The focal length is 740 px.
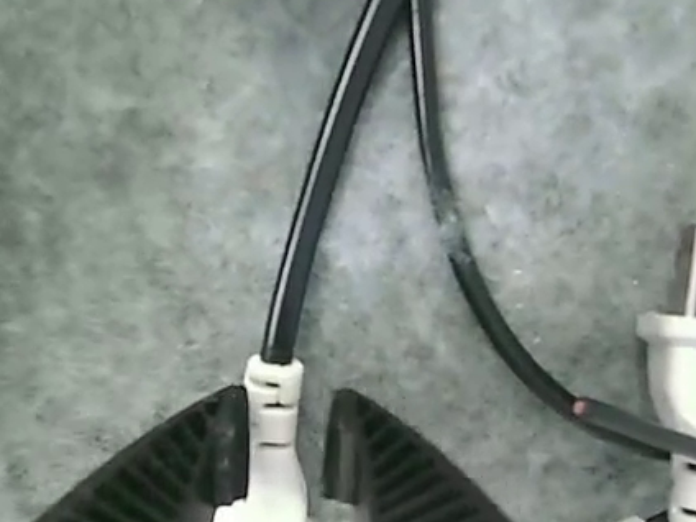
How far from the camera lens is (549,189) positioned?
0.403 feet

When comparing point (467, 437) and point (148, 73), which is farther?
point (467, 437)

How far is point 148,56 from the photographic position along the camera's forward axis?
0.11 m

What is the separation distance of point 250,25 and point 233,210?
29mm

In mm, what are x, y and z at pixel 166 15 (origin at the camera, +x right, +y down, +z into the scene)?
(-27, -37, 112)

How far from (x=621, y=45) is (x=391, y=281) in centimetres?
5.1

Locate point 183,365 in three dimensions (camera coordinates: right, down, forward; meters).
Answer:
(-0.029, 0.018, 0.128)

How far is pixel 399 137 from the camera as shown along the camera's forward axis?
119 mm

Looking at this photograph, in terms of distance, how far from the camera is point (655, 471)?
0.14 metres

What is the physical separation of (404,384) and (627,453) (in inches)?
1.74

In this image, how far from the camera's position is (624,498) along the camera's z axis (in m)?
0.14

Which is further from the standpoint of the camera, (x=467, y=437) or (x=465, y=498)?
(x=467, y=437)

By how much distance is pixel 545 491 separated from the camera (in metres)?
0.14

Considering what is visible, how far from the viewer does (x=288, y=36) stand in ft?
0.37

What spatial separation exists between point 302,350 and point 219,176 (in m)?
0.03

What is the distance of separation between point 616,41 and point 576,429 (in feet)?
0.22

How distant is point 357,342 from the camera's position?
12.9cm

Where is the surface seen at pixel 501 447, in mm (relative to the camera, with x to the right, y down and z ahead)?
(28, 34, 136)

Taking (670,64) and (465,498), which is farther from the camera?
(670,64)

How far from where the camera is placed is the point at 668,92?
11.9 centimetres
